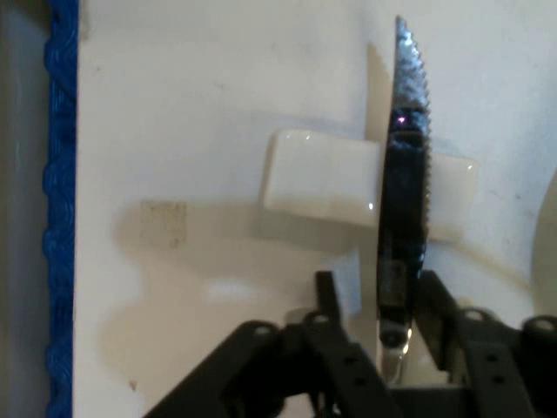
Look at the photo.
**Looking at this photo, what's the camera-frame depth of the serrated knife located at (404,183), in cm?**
17.5 centimetres

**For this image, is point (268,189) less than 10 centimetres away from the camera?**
no

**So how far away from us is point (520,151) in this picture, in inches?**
8.1 inches

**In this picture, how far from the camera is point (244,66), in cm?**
21.1 centimetres

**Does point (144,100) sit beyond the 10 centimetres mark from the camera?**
yes

